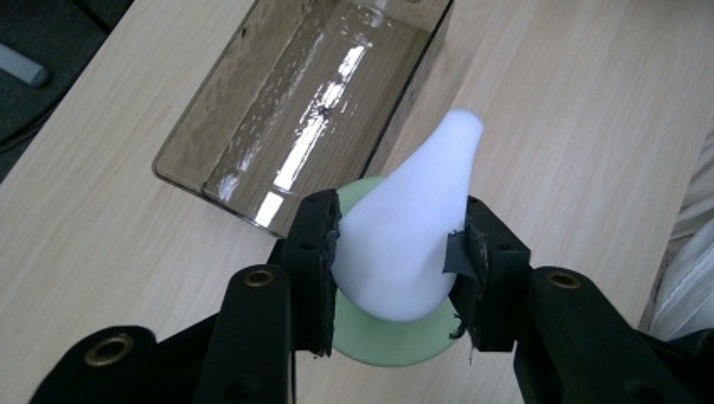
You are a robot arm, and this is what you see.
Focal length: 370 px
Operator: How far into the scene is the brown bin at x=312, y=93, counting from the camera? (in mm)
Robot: 371 millimeters.
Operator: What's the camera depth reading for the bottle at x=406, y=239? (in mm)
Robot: 94 millimeters.
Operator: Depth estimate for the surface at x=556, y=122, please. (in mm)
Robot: 348 millimeters.
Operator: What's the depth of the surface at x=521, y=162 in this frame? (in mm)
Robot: 341 millimeters.
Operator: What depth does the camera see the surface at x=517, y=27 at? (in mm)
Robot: 374 millimeters.
